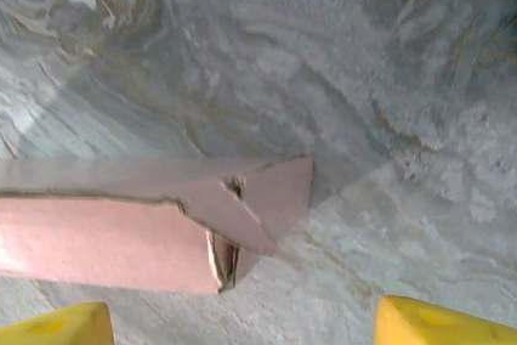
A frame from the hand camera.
**Does the right side of the frame lie nearer to the box @ 170,226 than the left side does?**
no

**If the goal is to get the box @ 170,226 farther from the photo's vertical midline, should I tap its right or left side?**
right

